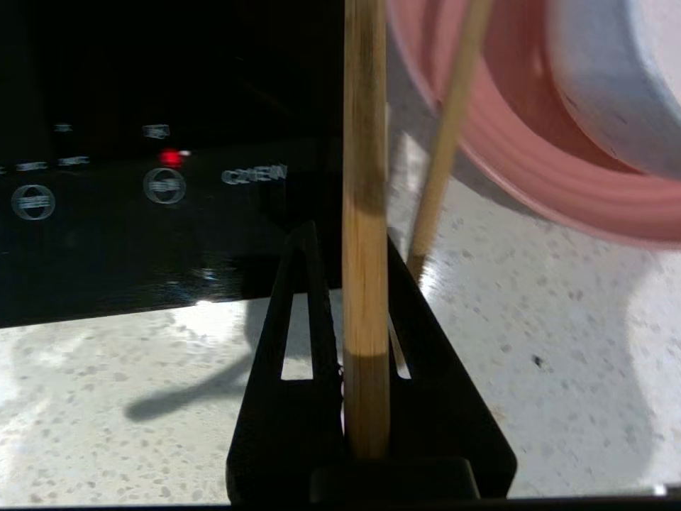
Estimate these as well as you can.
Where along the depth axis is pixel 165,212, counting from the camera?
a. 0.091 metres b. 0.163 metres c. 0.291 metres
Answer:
b
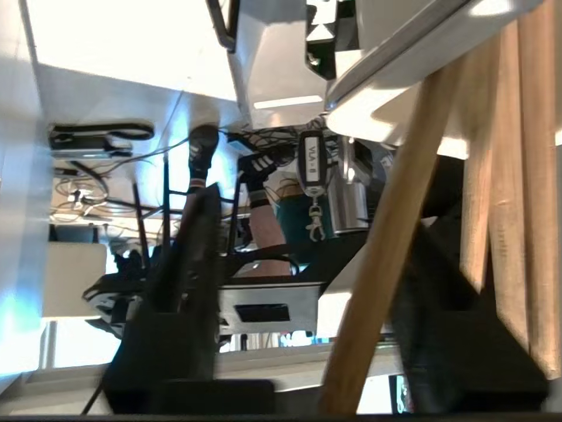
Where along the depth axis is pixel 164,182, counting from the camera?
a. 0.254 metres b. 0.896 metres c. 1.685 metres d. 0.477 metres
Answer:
c
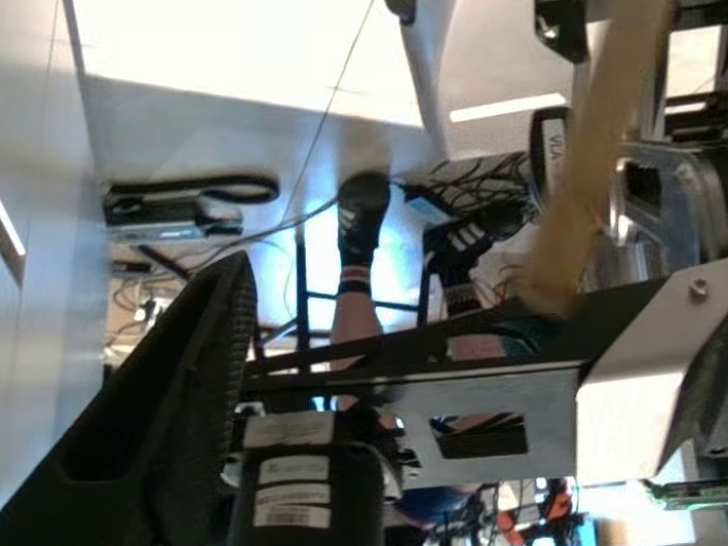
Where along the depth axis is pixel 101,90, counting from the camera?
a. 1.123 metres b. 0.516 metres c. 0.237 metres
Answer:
a
